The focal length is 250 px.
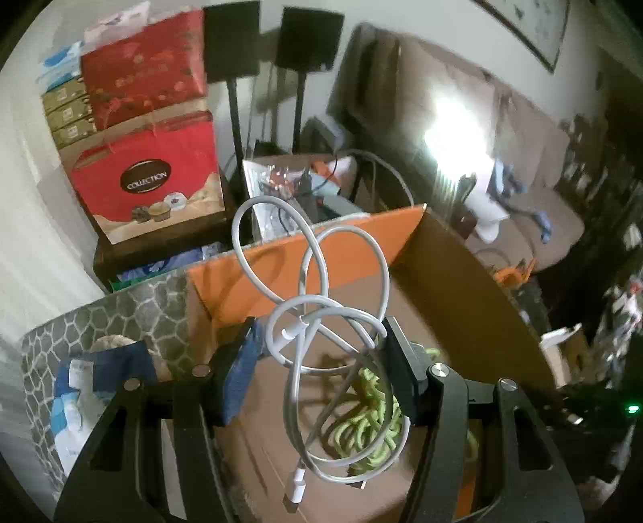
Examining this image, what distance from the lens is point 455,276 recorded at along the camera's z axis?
240mm

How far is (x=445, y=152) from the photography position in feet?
1.42

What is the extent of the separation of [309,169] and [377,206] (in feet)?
0.70

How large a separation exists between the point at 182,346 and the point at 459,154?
565mm

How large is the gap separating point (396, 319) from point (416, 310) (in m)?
0.03

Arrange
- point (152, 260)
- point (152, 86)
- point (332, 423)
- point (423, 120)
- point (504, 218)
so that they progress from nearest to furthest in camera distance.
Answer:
point (332, 423) < point (152, 86) < point (152, 260) < point (504, 218) < point (423, 120)

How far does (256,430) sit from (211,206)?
1.687ft

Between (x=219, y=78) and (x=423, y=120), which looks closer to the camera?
(x=219, y=78)

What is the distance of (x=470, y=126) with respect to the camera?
73.7cm

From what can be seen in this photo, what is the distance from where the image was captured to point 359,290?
0.911 ft

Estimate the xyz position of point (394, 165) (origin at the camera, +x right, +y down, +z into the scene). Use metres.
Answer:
(0.191, -0.240, 0.581)

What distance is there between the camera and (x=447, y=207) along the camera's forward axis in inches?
17.14

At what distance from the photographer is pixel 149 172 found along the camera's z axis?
1.301 feet

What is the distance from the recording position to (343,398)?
202 millimetres

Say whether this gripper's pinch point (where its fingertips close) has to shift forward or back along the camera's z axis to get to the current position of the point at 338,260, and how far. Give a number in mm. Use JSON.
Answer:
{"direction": "forward", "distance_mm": 106}

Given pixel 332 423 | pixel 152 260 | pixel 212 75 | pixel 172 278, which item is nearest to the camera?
pixel 332 423

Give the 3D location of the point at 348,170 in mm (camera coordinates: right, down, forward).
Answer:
(84, -261, 692)

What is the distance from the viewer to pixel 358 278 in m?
0.28

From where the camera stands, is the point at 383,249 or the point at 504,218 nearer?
the point at 383,249

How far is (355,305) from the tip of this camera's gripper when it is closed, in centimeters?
14.2

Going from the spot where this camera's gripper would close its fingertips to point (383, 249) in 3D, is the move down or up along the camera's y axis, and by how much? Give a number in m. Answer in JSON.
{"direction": "up", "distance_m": 0.046}

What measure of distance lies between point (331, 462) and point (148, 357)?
0.16 metres

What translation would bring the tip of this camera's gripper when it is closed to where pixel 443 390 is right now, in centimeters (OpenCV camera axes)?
(3.9, 0.6, -6.8)

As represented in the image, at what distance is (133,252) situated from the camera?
0.47m

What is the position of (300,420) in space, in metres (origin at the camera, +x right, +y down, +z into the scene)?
(-0.017, 0.140, 0.185)

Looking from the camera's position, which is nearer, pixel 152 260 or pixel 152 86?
pixel 152 86

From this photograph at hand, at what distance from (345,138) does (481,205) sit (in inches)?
19.57
